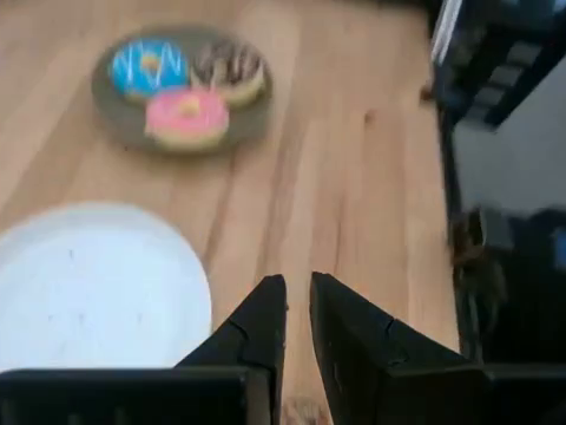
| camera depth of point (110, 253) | 12.6 in |
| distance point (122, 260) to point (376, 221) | 9.9 in |
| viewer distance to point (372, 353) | 2.5 in |
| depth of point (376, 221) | 15.9 in |
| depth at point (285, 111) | 18.4 in |
